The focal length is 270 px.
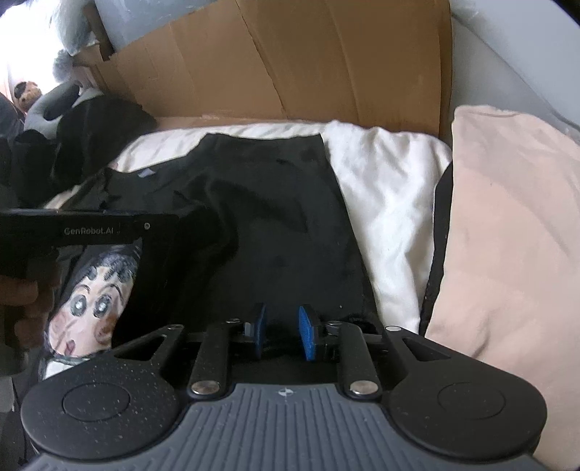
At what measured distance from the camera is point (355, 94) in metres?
0.285

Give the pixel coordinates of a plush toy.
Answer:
(47, 105)

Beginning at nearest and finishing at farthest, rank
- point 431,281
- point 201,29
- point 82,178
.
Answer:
point 431,281
point 201,29
point 82,178

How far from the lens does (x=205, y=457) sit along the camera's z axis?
3.5 cm

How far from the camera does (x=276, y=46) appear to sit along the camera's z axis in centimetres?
27.3

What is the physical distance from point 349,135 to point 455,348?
9.43 inches

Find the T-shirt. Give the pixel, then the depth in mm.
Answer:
[276, 217], 228 mm

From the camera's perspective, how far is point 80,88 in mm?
545

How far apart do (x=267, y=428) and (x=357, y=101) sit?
0.344m

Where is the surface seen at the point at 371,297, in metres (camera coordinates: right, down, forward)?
(0.059, 0.035, 0.171)

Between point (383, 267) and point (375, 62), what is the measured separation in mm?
220

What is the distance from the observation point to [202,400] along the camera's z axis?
51mm

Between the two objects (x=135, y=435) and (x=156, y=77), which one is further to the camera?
(x=156, y=77)

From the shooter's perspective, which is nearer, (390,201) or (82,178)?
(390,201)

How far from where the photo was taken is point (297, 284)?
0.612ft

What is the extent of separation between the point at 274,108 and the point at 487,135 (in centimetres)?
30.7

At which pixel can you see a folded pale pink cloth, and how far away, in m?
[508,236], 0.119 m

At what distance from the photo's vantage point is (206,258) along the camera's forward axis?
8.56 inches

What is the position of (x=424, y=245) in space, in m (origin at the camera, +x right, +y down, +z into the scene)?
(0.105, 0.000, 0.181)

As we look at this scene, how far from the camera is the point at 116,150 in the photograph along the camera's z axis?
0.429m
